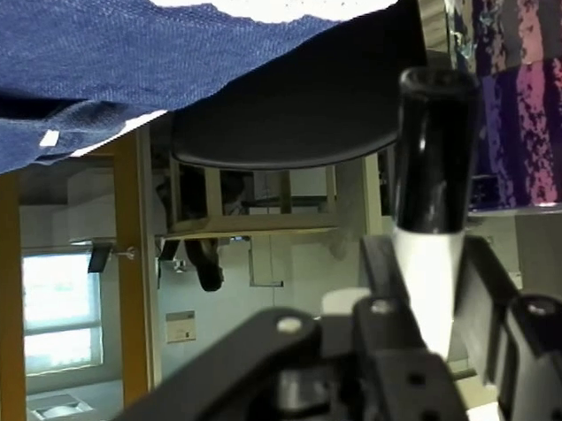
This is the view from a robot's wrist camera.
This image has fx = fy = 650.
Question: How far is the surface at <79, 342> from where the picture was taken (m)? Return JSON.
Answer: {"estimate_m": 4.449}

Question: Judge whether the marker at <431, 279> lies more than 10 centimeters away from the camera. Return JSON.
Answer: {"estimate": true}

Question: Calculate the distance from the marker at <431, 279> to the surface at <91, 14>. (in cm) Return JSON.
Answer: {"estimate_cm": 45.6}

